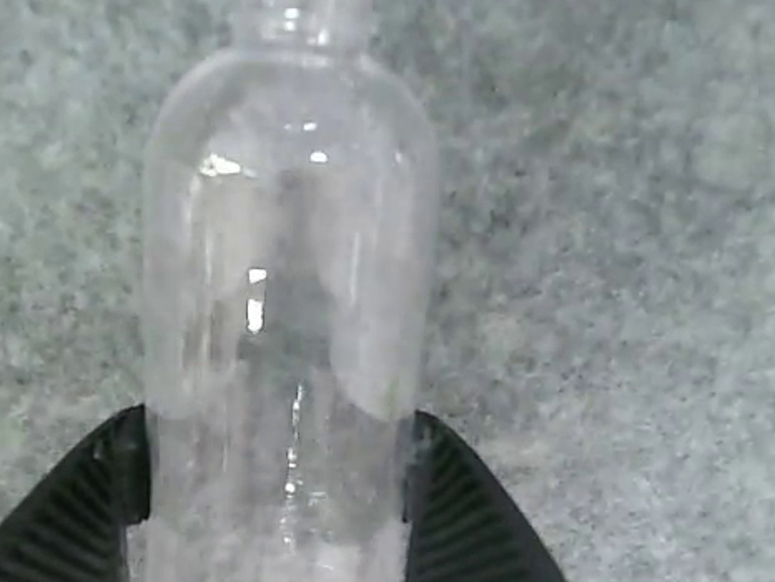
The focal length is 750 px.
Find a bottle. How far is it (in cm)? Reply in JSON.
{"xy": [290, 158], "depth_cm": 11.8}
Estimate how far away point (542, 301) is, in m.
0.140
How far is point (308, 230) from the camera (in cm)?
12.1
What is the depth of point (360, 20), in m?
0.117
